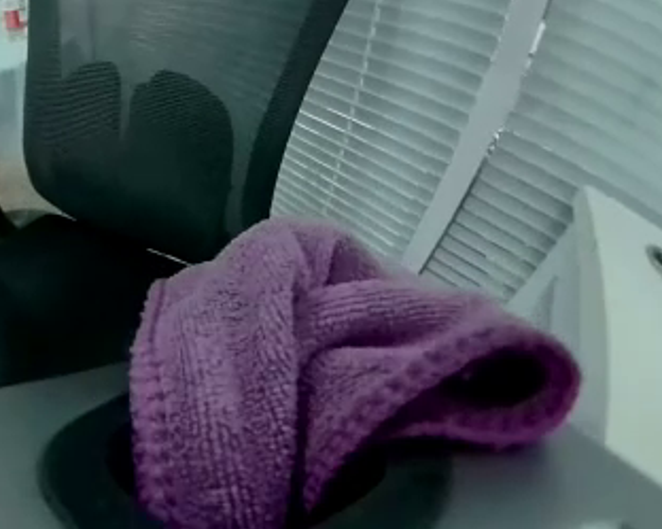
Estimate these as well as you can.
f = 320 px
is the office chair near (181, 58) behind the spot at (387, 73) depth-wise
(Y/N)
N
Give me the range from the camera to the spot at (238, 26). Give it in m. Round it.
Looks like 0.26 m.
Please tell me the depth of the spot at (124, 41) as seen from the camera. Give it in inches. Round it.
Somewhere near 11 in.
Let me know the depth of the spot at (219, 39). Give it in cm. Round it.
Maybe 27 cm.
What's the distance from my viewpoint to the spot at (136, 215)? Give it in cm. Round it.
About 40 cm from the camera.
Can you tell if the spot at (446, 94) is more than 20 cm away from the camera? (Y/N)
Y
